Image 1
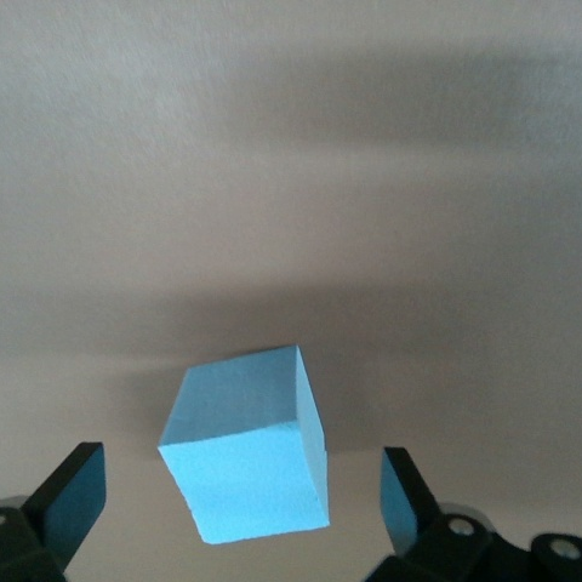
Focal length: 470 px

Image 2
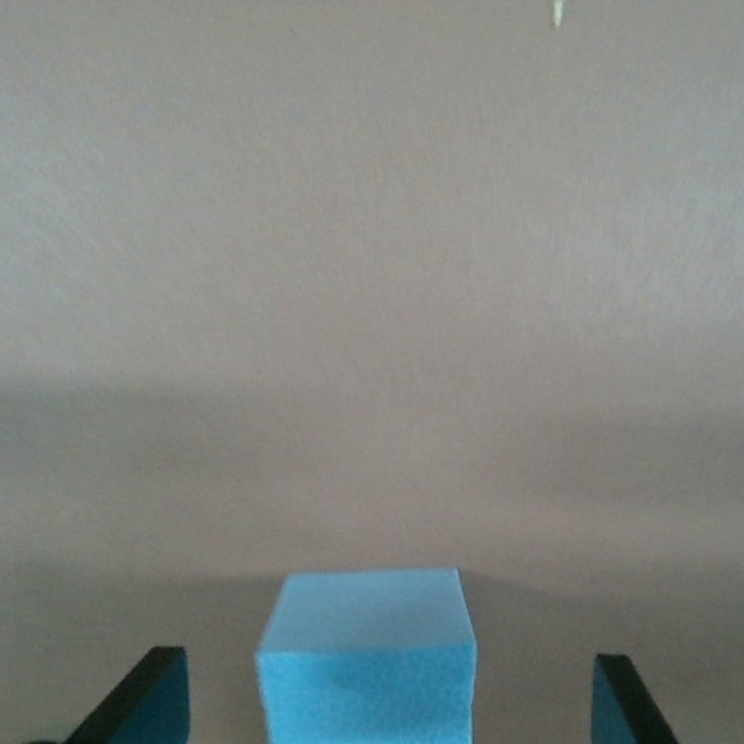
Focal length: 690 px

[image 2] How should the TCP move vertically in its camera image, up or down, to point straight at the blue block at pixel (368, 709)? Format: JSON {"result": "down"}
